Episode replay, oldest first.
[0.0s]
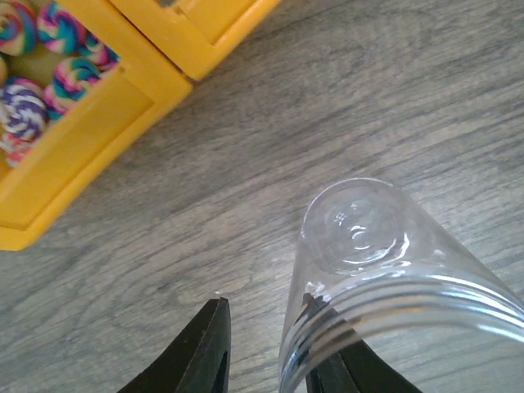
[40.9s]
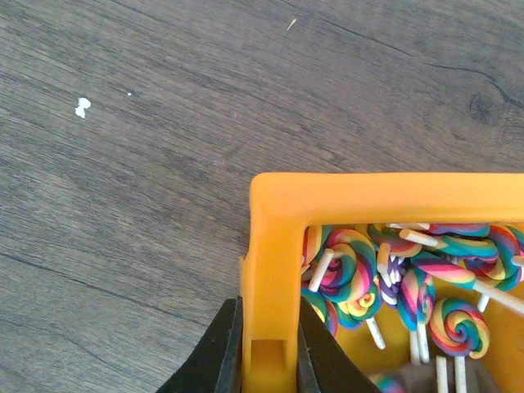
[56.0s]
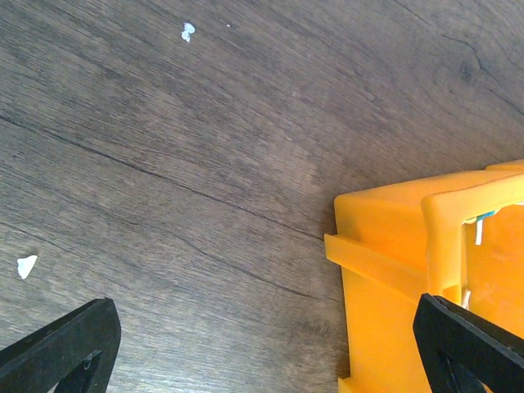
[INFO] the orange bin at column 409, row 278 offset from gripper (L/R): Right: 5.3 centimeters
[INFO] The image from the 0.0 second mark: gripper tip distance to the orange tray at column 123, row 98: 9.9 centimeters
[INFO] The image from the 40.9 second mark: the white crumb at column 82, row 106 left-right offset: Left: 7.6 centimeters
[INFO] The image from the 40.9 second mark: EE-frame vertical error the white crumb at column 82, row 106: Up: 5.1 centimeters
